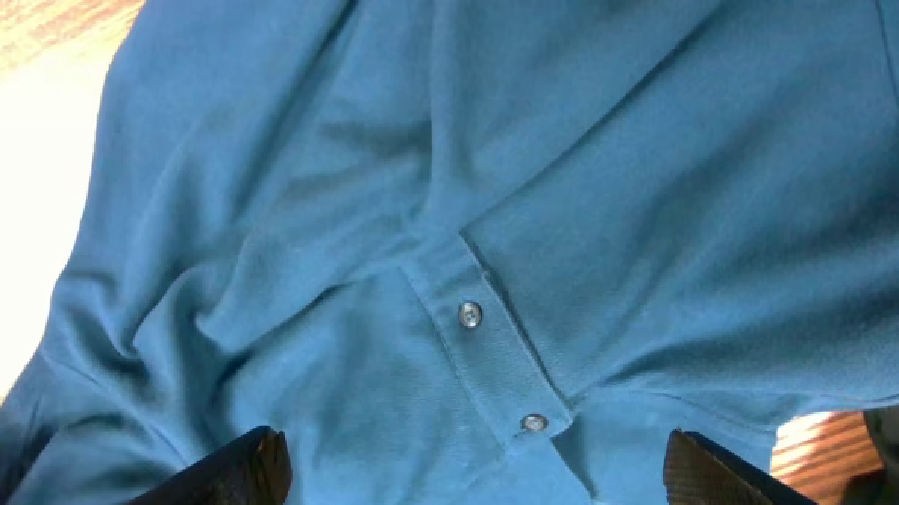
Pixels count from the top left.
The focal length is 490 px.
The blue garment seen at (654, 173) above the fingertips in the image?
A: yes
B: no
A
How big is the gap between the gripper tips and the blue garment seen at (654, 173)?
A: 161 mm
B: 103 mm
A
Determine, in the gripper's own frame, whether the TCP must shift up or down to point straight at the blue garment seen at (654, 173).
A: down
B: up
B
